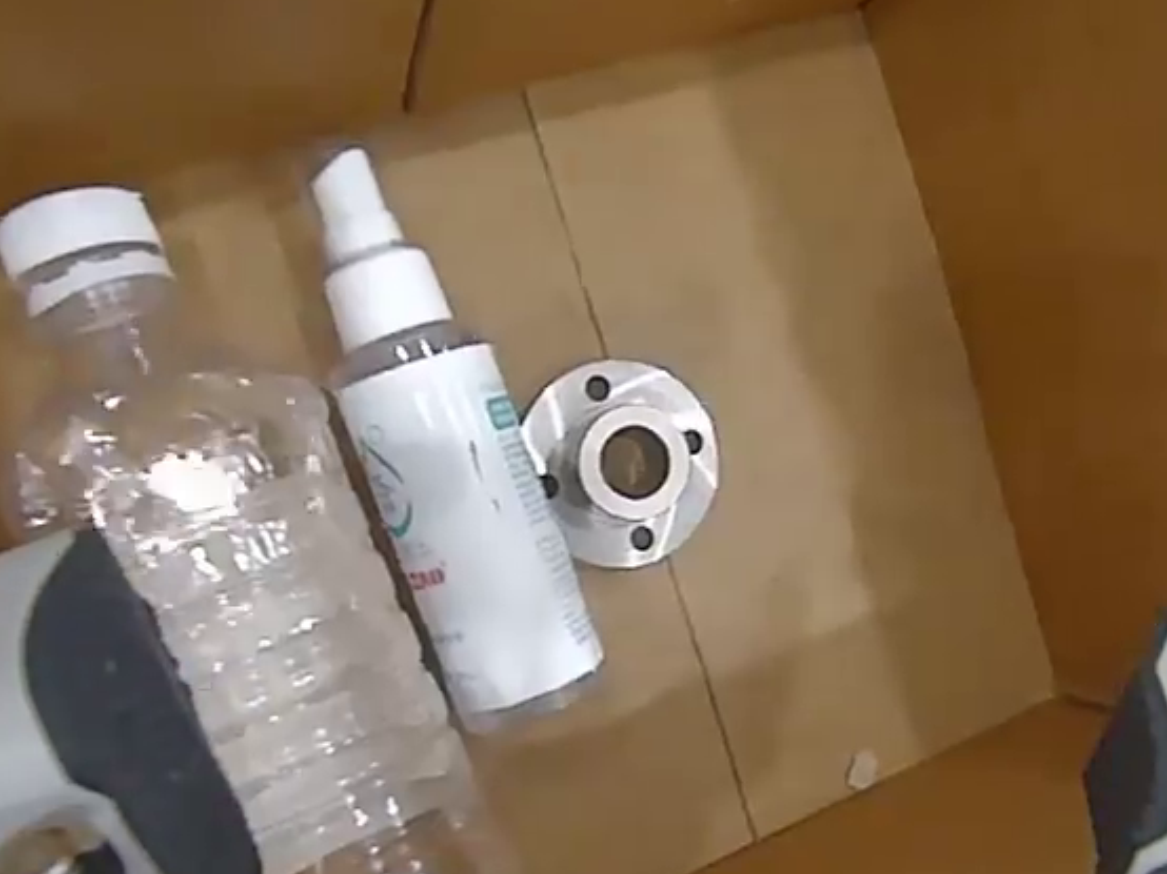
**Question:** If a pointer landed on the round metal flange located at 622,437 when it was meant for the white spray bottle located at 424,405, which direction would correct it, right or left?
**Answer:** left

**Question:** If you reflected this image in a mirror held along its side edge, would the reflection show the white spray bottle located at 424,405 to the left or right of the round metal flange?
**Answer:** right

